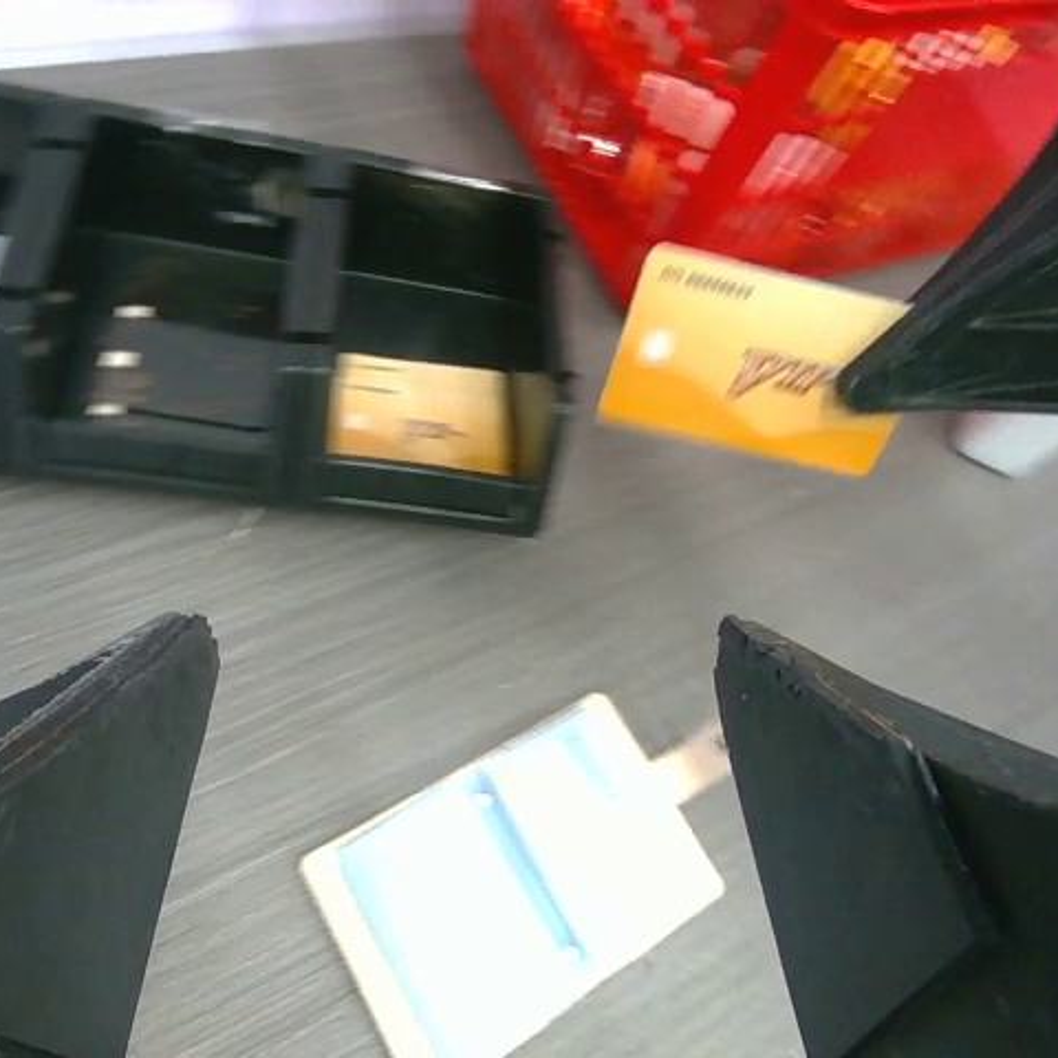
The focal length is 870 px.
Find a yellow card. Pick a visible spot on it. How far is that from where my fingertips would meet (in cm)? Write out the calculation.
Where the fingertips would meet: at (463, 640), depth: about 14.9 cm
Yellow card: at (732, 351), depth: about 24.1 cm
Forward = object depth - fingertip depth = 24.1 - 14.9 = 9.2 cm
Right of the fingertips: about 7.3 cm
Down from the fingertips: about -6.9 cm
Total distance = sqrt(forward^2 + right^2 + down^2) = sqrt(9.2^2 + 7.3^2 + (-6.9)^2) = 13.6 cm
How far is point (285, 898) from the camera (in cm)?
34.4
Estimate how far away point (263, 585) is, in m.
0.401
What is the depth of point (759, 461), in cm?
50.7
